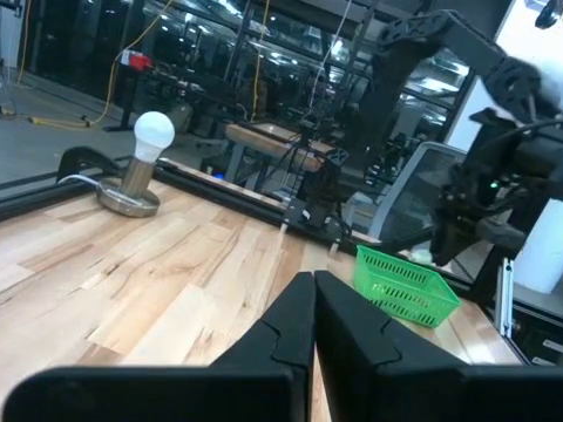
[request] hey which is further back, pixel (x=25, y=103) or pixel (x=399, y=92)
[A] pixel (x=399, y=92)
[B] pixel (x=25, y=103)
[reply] B
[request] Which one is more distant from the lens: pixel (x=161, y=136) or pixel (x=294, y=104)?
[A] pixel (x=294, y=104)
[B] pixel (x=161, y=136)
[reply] A
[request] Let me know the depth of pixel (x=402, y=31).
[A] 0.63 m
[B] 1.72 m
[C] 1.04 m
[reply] A
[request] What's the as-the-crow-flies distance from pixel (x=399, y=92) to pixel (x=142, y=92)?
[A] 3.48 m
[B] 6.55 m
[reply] A
